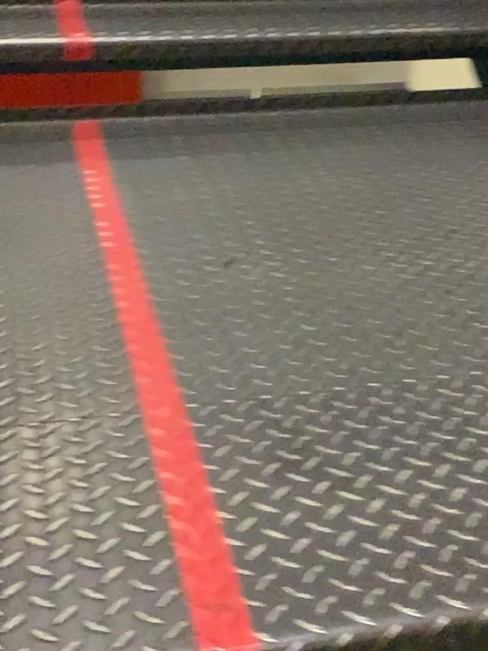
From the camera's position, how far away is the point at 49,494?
1.20m

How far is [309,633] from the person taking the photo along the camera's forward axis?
3.32ft

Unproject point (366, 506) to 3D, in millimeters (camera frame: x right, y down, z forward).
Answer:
(121, 178, 1175)

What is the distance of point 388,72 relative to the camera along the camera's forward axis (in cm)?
249

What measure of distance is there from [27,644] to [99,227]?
0.91 meters

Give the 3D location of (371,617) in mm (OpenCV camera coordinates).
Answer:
(111, 251, 1034)

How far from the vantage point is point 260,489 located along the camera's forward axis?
3.92 ft

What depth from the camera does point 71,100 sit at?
234cm

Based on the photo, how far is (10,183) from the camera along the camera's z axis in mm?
2007

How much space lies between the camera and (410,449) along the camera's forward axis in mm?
1266

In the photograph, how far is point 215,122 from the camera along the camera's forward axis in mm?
2324

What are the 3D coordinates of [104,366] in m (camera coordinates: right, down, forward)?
(-0.16, 0.05, 1.43)

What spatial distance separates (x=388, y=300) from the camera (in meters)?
1.60

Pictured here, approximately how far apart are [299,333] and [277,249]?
278 mm
